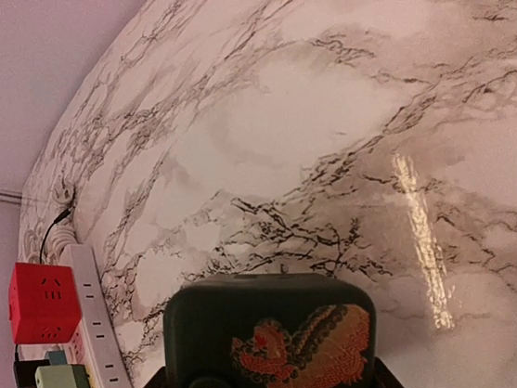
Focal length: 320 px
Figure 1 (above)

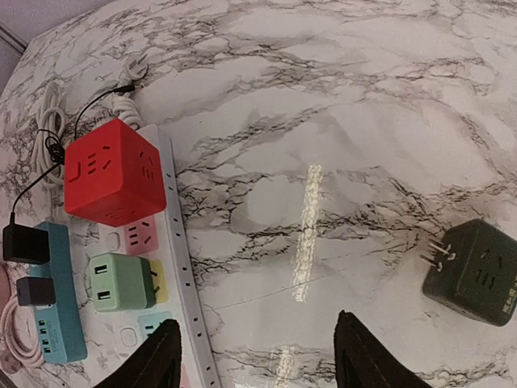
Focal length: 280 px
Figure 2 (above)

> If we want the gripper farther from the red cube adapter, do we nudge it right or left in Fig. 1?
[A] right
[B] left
A
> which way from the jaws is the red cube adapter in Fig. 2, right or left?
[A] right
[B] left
B
